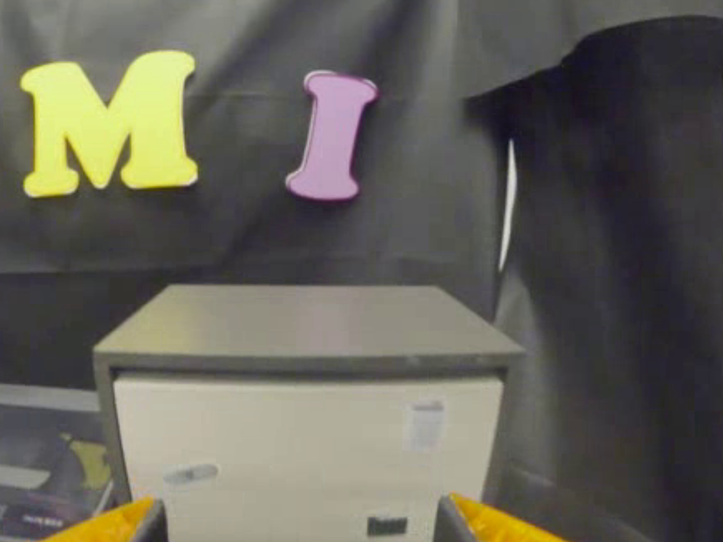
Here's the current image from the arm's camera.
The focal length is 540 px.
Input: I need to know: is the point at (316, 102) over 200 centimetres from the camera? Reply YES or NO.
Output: NO
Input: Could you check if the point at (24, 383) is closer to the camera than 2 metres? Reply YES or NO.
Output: YES
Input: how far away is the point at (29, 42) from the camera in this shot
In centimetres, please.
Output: 87.4 centimetres
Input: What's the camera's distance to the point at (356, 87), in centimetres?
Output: 106.7 centimetres
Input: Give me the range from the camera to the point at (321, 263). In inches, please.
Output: 45.0 inches
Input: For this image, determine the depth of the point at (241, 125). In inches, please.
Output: 40.3 inches
